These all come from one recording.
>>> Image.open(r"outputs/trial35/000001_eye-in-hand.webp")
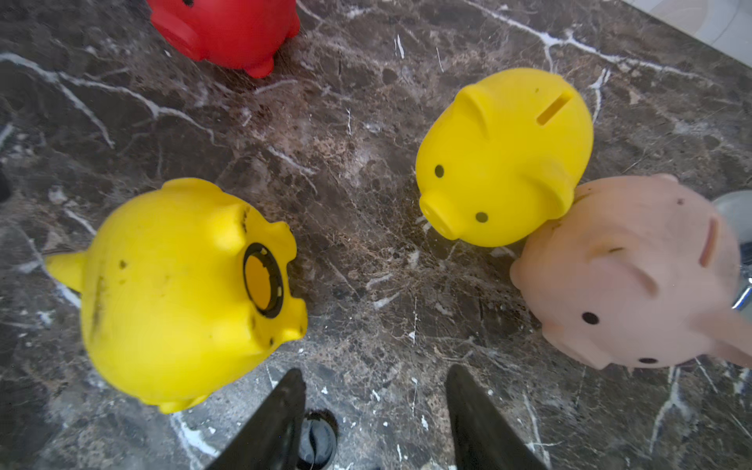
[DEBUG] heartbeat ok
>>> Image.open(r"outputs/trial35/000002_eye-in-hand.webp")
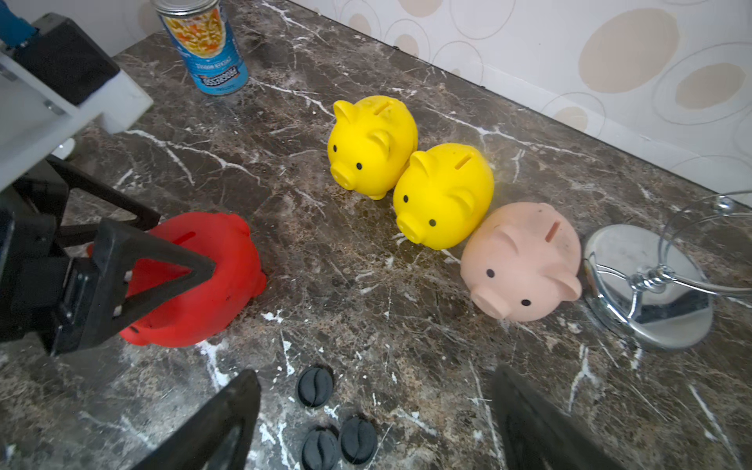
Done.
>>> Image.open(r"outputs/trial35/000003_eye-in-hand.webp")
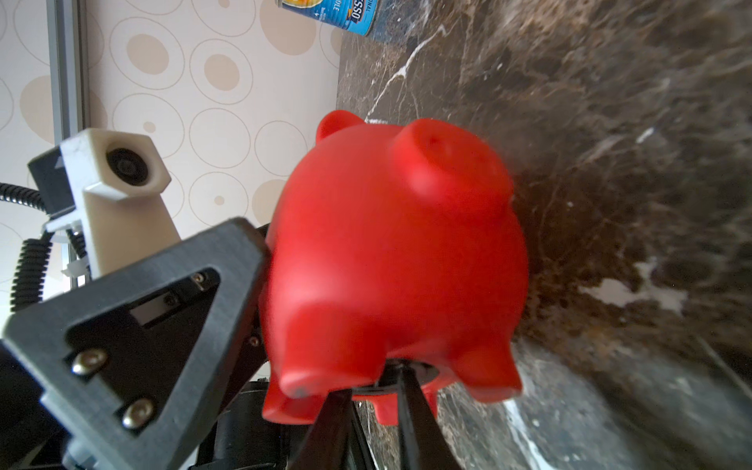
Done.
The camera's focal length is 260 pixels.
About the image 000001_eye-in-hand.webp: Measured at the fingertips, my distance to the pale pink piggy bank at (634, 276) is one hundred forty millimetres.
